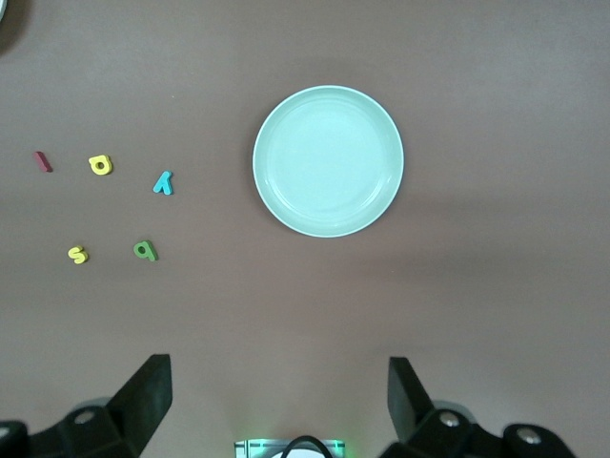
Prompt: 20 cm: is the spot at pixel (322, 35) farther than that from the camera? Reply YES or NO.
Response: YES

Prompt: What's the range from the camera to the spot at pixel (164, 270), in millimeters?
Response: 554 mm

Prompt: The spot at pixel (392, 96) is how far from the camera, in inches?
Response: 19.1 in

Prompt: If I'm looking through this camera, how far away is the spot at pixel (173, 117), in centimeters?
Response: 48.7 cm

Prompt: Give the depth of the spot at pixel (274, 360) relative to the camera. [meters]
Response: 0.606 m

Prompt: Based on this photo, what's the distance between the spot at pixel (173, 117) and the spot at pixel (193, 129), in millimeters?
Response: 29 mm

